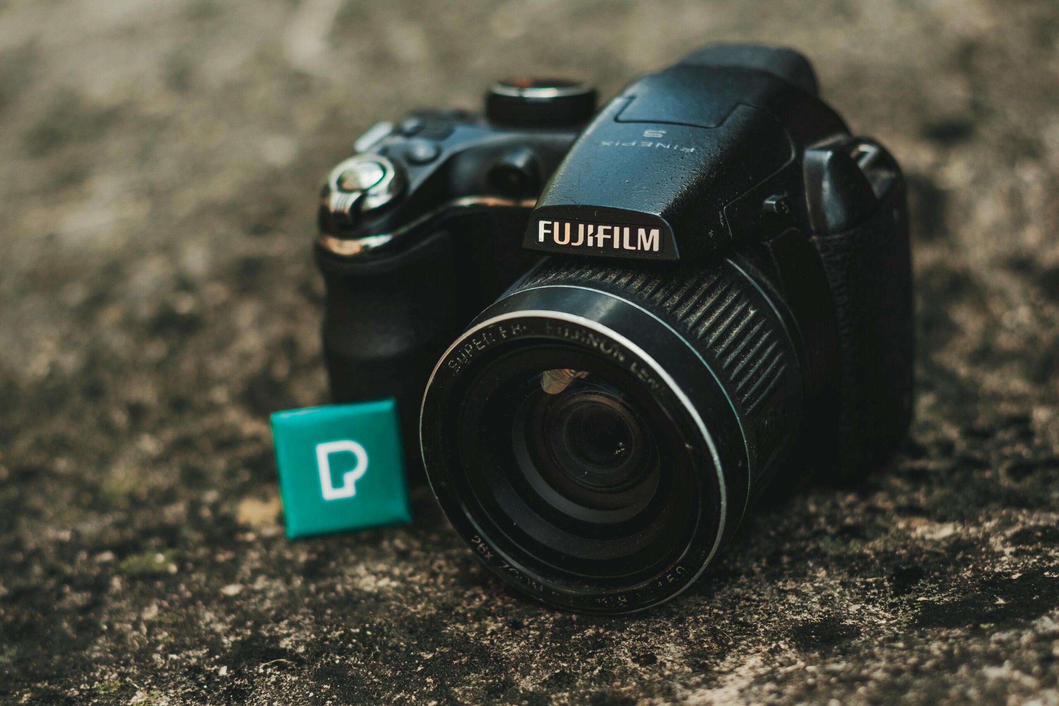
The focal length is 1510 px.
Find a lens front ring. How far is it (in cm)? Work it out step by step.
Pixel: (650, 373)
Endpoints: (482, 322), (707, 560)
Apparent size = √((707 − 482)² + (560 − 322)²) = 328 px
True size ≈ 5.8 cm
Distance from the camera = focal length × true size / apparent size = 1510 × 5.8 / 328 = 26.7 cm
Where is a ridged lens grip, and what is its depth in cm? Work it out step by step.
Pixel: (715, 340)
Endpoints: (552, 259), (800, 414)
Apparent size = √((800 − 552)² + (414 − 259)²) = 292 px
True size ≈ 5.3 cm
Distance from the camera = focal length × true size / apparent size = 1510 × 5.3 / 292 = 27.4 cm
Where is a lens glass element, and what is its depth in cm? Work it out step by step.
Pixel: (574, 463)
Endpoints: (481, 369), (669, 560)
Apparent size = √((669 − 481)² + (560 − 369)²) = 268 px
True size ≈ 5.1 cm
Distance from the camera = focal length × true size / apparent size = 1510 × 5.1 / 268 = 28.7 cm
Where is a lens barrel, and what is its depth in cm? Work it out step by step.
Pixel: (611, 424)
Endpoints: (458, 529), (779, 310)
Apparent size = √((779 − 458)² + (529 − 310)²) = 389 px
True size ≈ 7.1 cm
Distance from the camera = focal length × true size / apparent size = 1510 × 7.1 / 389 = 27.6 cm
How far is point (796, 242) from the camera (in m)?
0.29
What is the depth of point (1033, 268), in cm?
40.1
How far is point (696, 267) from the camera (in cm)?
27.6
